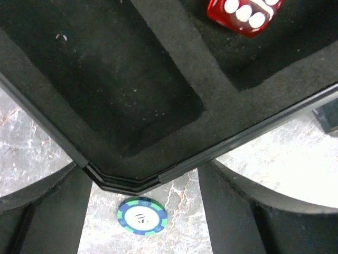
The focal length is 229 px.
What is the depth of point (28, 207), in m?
0.07
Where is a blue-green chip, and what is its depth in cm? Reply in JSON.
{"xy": [142, 216], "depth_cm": 17.9}
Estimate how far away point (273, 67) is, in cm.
7.4
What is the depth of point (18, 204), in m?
0.07
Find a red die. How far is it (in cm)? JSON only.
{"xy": [244, 12], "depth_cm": 6.8}
